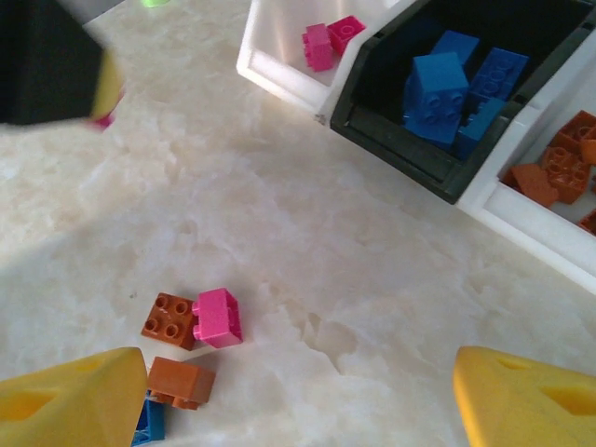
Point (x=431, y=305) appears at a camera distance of 253 mm.
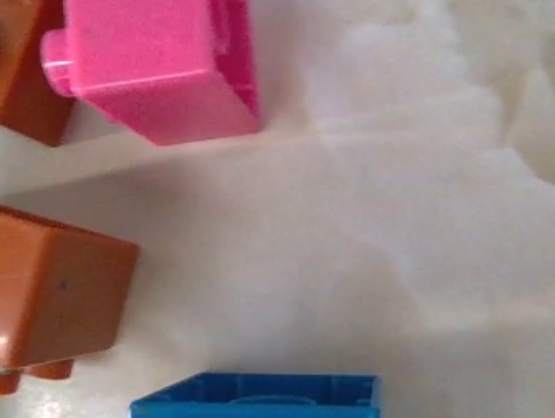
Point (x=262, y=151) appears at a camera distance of 116 mm.
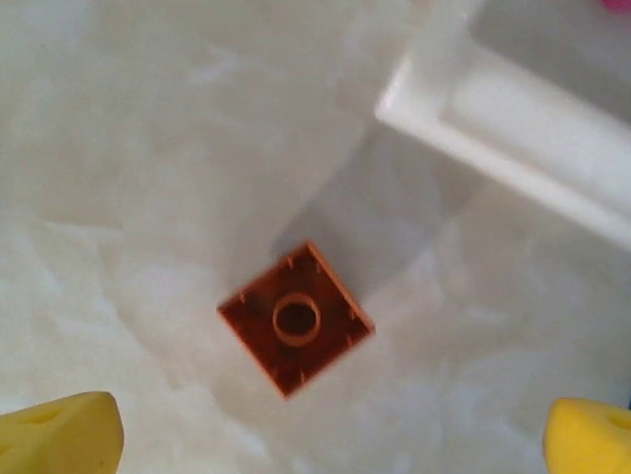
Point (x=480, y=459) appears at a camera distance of 161 mm.
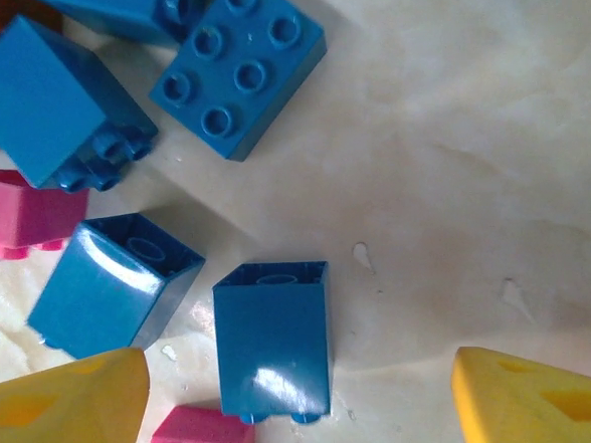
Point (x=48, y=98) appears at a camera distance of 112 mm.
